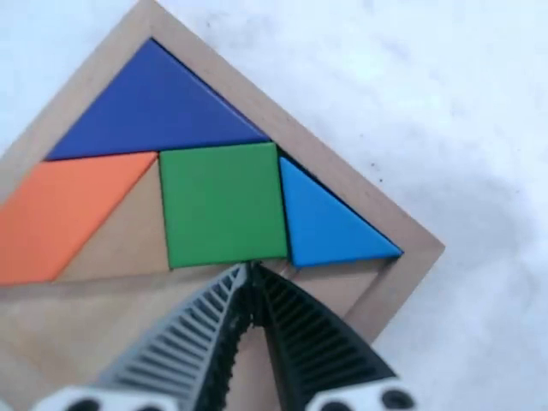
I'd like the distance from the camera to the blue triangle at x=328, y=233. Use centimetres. Looks like 11.6cm.
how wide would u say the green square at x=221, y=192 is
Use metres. About 0.035m.
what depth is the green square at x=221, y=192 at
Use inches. That's 4.5in.
